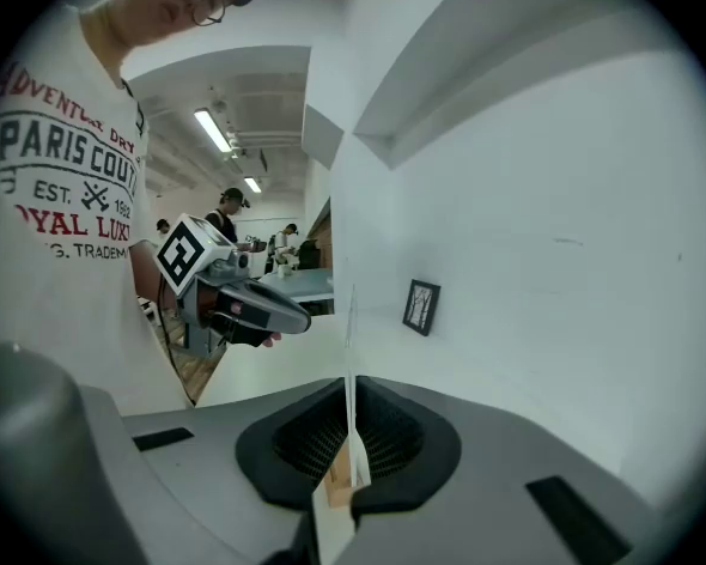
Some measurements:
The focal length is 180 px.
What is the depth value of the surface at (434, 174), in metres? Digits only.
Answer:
0.444
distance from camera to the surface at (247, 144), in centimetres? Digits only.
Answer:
222.7
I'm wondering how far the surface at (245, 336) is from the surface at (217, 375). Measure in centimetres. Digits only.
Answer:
22.9
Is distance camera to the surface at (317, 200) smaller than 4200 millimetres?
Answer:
yep
